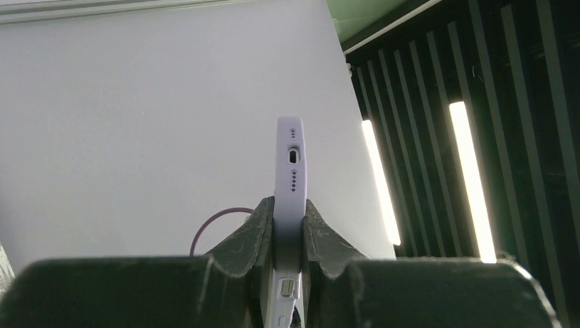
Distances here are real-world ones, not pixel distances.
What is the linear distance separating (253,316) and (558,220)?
7.153 ft

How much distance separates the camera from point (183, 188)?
776 mm

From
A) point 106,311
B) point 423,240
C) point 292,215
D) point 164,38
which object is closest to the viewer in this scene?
point 106,311

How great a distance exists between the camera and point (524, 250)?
1784 mm

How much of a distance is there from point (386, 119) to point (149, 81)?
7.125ft

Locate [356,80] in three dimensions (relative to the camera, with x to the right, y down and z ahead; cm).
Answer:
(59.8, -75.1, 273.2)

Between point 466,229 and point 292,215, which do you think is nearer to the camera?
point 292,215

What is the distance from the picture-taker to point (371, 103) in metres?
2.679

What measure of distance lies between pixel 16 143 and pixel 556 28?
2.016 meters

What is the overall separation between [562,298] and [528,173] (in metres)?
0.738

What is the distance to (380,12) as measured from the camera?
198.7 centimetres

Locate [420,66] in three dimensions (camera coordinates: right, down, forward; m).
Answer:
(0.901, -0.670, 2.087)

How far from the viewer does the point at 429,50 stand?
6.724ft

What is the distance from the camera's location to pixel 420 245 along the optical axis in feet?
8.821

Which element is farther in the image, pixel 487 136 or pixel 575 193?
pixel 487 136

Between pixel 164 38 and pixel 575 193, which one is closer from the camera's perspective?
pixel 164 38

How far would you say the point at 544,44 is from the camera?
1415 millimetres

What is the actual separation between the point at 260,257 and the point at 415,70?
2337 mm

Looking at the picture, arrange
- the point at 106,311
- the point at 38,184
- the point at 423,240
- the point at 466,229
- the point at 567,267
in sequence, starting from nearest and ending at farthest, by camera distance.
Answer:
the point at 106,311 < the point at 38,184 < the point at 567,267 < the point at 466,229 < the point at 423,240

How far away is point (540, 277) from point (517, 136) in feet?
2.907

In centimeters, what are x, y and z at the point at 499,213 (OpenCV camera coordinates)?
(133.6, 31.7, 191.3)

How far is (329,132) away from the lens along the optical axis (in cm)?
93.0

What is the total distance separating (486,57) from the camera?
1651 millimetres
